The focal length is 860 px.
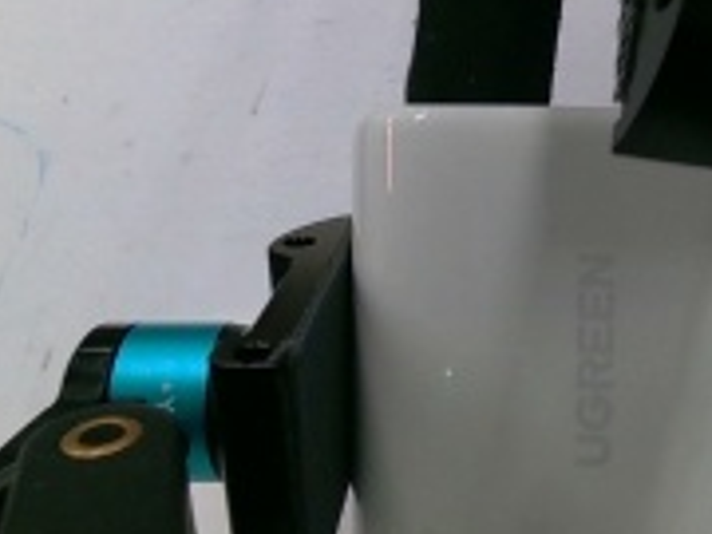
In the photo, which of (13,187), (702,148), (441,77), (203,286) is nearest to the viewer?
(702,148)

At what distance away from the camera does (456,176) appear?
0.285ft

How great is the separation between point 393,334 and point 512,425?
15mm

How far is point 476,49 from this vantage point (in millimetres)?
139

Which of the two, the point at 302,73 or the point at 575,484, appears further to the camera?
the point at 302,73

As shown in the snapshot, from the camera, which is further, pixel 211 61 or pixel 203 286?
pixel 211 61

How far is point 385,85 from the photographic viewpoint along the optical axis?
293 millimetres

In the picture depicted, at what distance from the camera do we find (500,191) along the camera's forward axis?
8.6cm

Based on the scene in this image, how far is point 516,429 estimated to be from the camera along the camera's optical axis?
8.5 cm

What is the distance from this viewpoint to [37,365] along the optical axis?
0.264 metres

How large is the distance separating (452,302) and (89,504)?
0.126 ft

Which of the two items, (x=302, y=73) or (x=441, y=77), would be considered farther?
(x=302, y=73)

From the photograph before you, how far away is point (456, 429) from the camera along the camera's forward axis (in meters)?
0.086

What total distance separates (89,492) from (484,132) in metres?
0.049

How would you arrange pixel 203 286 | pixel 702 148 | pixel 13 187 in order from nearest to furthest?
pixel 702 148 → pixel 203 286 → pixel 13 187

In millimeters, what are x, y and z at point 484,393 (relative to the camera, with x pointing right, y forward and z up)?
(13, 85, -13)

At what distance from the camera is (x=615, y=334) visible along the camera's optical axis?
0.274 ft

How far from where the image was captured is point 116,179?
29.5cm

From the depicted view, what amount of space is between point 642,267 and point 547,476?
2.3 centimetres

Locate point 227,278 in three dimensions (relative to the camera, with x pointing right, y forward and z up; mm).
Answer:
(-37, 266, -4)

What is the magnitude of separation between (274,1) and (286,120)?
0.058 m

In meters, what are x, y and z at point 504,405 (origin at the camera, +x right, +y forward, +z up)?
(0.015, 0.085, -0.014)

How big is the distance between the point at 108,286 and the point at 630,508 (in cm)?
21.5
